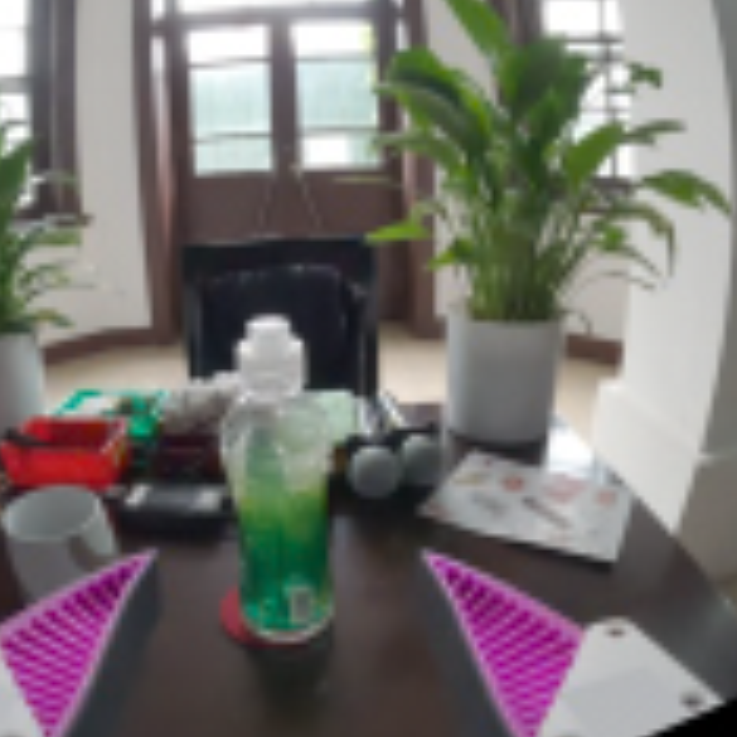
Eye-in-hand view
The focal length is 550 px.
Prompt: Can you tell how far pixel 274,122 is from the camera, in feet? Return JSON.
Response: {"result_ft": 11.0}

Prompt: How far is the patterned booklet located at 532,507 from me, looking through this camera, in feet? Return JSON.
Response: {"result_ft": 1.8}

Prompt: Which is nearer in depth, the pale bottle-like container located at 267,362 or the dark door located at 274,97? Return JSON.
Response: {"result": "pale bottle-like container"}

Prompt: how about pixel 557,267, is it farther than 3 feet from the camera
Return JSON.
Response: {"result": false}

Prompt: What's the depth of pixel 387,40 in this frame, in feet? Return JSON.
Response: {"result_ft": 10.3}

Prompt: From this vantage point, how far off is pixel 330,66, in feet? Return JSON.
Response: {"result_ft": 10.7}

